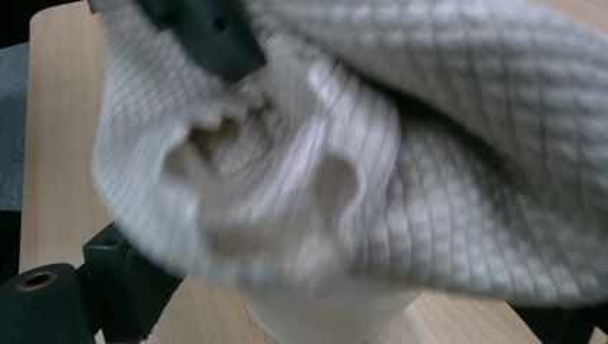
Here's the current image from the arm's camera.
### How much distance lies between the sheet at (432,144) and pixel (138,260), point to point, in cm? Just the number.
6.7

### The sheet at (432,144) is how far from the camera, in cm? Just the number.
6.2

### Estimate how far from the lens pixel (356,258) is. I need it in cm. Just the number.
6.2

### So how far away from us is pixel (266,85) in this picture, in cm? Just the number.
6.4

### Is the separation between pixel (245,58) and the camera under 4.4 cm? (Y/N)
N

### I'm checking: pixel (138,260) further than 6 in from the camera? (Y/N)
N

